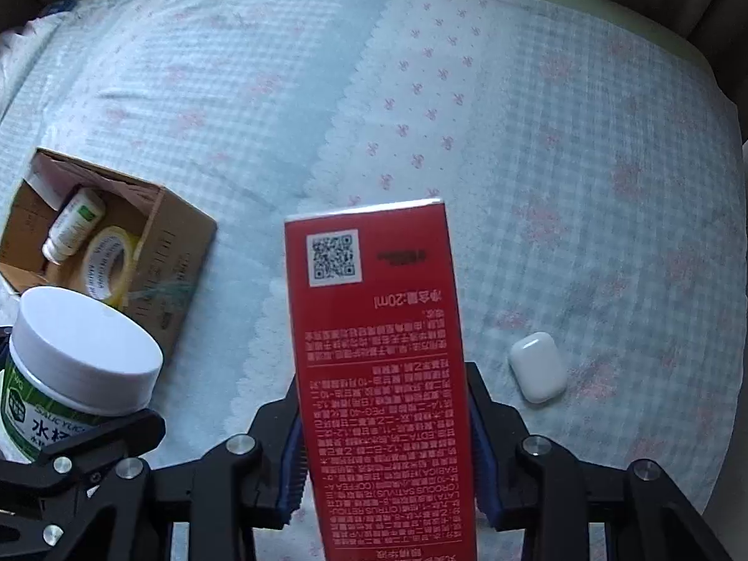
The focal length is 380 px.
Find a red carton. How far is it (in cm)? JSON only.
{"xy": [372, 301], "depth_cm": 9.2}
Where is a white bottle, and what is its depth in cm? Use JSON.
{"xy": [68, 233], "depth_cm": 36.3}
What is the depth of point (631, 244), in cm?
32.4
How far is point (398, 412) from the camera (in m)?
0.088
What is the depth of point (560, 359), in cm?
30.2
